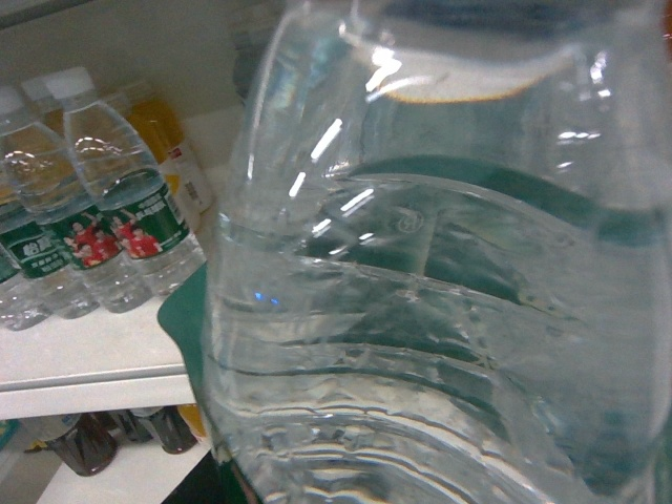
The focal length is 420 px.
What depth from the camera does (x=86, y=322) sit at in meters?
0.445

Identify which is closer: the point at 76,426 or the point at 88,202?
the point at 88,202

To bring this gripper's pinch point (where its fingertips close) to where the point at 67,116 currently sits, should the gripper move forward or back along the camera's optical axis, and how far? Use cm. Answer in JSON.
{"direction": "forward", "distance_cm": 23.4}

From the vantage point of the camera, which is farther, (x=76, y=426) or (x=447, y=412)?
(x=76, y=426)

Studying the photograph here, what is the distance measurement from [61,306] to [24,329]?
0.197ft

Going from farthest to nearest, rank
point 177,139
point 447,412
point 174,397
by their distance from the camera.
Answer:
point 177,139 > point 174,397 > point 447,412

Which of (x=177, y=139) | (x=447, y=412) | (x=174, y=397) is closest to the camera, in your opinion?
(x=447, y=412)

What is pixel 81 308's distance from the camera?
1.485ft

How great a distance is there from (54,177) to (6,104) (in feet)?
0.214

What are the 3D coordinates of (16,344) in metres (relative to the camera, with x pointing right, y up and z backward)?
(-0.348, -0.087, -0.443)

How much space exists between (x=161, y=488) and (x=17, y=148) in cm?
49.0

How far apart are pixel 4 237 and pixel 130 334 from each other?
0.483 feet

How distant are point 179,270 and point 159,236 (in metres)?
0.040

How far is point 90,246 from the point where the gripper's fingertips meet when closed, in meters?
0.384

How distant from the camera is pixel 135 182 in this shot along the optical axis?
35.9cm

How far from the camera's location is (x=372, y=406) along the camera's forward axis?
0.319 ft

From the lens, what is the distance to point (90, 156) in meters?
0.344

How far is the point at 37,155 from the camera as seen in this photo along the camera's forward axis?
358 mm

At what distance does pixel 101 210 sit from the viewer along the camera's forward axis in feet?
1.201

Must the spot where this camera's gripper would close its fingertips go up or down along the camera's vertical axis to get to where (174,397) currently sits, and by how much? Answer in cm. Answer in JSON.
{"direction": "down", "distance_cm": 9.2}

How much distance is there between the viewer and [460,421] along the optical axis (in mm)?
88

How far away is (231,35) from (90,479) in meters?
0.676

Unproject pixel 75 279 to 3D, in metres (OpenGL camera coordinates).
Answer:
(-0.281, -0.017, -0.435)

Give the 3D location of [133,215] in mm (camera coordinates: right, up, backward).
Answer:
(-184, 42, -365)

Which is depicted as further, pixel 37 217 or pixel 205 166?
pixel 205 166

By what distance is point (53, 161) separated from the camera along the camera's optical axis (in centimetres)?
36.2

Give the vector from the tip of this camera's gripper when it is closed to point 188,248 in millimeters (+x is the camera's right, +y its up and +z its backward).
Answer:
(-161, 38, -308)
